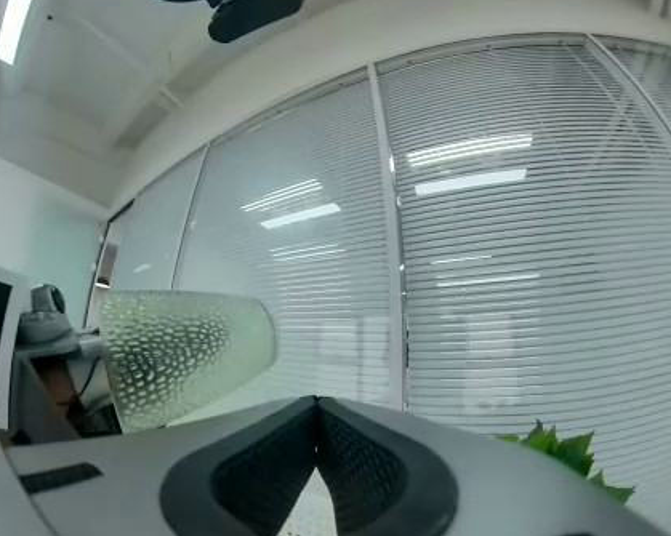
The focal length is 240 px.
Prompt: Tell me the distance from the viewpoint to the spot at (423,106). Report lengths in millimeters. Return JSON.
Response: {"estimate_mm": 794}

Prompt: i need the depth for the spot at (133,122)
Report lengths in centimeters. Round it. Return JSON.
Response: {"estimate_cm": 216}

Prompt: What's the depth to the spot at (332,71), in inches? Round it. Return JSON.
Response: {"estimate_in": 43}

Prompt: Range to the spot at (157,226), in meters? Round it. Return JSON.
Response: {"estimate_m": 1.39}

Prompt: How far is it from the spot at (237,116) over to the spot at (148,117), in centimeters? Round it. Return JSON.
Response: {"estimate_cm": 198}

